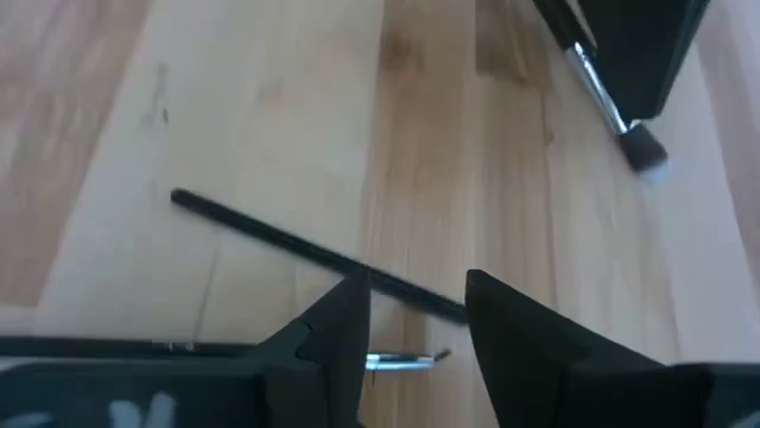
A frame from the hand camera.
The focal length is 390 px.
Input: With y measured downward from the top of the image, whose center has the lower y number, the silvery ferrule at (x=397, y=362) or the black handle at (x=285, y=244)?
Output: the black handle
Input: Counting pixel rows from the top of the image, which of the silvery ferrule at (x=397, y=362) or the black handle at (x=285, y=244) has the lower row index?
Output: the black handle
